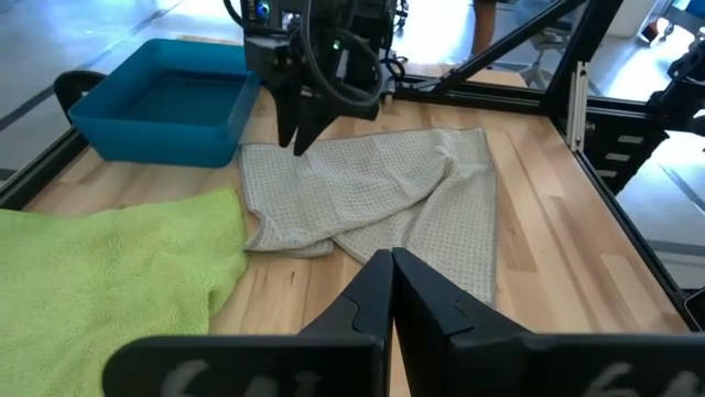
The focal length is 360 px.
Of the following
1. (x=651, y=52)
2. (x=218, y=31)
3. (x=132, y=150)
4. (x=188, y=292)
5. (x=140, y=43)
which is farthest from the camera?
(x=651, y=52)

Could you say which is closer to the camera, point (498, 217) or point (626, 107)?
point (498, 217)

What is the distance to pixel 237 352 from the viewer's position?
0.04 m

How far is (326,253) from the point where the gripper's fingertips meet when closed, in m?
0.28

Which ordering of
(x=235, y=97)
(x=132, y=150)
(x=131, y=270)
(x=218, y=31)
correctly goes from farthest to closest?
(x=218, y=31)
(x=235, y=97)
(x=132, y=150)
(x=131, y=270)

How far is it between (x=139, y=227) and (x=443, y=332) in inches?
16.23

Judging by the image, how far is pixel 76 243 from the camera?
1.192 ft

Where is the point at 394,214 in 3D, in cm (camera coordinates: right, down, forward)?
(4.8, 1.5, 44.3)

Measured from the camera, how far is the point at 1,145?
1.66 m

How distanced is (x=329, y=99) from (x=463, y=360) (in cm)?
33.7

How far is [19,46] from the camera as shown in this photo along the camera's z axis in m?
2.34

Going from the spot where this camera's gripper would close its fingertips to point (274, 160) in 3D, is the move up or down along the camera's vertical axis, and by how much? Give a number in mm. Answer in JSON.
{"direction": "up", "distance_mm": 77}

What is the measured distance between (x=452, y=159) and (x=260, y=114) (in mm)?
310

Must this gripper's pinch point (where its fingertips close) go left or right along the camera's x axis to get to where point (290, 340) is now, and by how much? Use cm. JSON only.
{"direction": "left", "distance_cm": 1.7}

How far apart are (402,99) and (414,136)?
0.13m

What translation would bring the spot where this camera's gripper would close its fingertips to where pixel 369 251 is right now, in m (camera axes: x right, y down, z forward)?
(0.005, 0.036, 0.287)

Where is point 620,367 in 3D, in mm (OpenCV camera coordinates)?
(27, 17, 36)

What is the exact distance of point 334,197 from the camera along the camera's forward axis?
1.452 ft

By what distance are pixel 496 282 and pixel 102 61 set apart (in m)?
2.86

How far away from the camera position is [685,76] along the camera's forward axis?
2.154 feet

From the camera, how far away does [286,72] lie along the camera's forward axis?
0.36 meters

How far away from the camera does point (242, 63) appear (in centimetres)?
61.2

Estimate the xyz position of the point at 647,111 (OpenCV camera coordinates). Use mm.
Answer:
(586, -182, 712)

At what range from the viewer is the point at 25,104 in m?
1.91

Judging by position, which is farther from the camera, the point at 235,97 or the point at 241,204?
the point at 235,97

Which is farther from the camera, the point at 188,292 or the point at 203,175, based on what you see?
the point at 203,175

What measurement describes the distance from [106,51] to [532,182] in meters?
2.94
